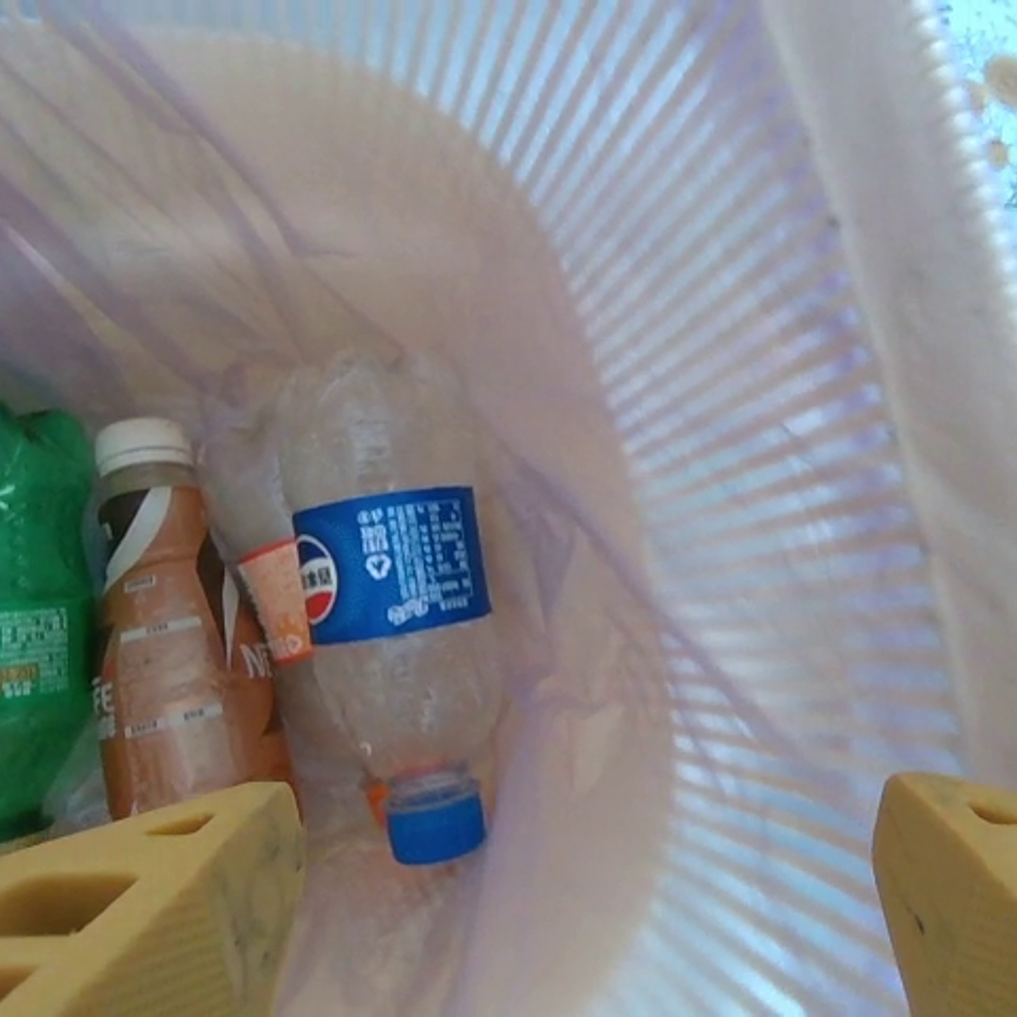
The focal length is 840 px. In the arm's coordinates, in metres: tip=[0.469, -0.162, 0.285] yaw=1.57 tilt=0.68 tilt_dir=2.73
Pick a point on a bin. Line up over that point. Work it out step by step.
Bin: at (859, 318)
Going straight down, the gripper lands at: (423, 722)
Error right in the picture ≈ 0.038 m
Error up in the picture ≈ 0.062 m
Picture right, in the arm's axes = (cos(yaw), sin(yaw)) = (cos(1.57), sin(1.57)) = (0.001, 1.000)
Picture up, in the arm's axes = (-sin(yaw), cos(yaw)) = (-1.000, 0.001)
Move = error right · picture right + error up · picture up = 0.038 · (0.001, 1.000) + 0.062 · (-1.000, 0.001) = (-0.062, 0.038) m
New position = tip + move = (0.469, -0.162) + (-0.062, 0.038) = (0.407, -0.124) m
Length of the move = √((-0.062)² + 0.038²) = 0.073 m
Lined up before the move (within 0.02 m)? 0.073 ≥ 0.02, so no
